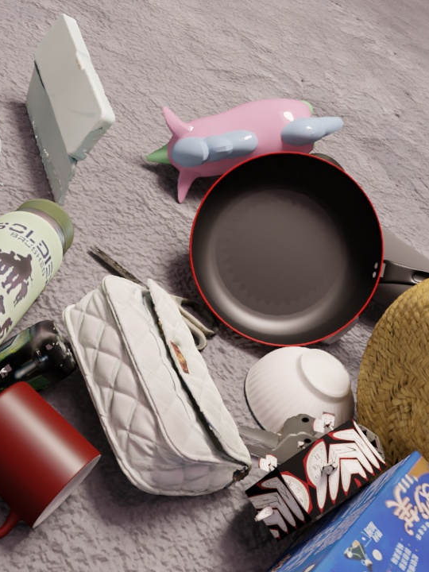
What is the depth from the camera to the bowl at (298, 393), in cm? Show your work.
Edges: (243, 389), (352, 389)
Actual size parallel to the image plane ≈ 11.0 cm
Apparent size = 352 − 243 = 109 px
Focal length ≈ 730 px
Distance from the camera = focal length × actual size / apparent size = 730 × 11.0 / 109 = 73.7 cm
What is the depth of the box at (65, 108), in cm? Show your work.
Edges: (66, 15), (61, 203)
Actual size parallel to the image plane ≈ 21.4 cm
Apparent size = √((66 − 61)² + (203 − 15)²) = 188 px
Distance from the camera = focal length × actual size / apparent size = 730 × 21.4 / 188 = 83.1 cm
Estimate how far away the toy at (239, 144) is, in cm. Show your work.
Edges: (148, 160), (305, 101)
Actual size parallel to the image plane ≈ 21.4 cm
Apparent size = √((305 − 148)² + (160 − 101)²) = 168 px
Distance from the camera = focal length × actual size / apparent size = 730 × 21.4 / 168 = 93.0 cm
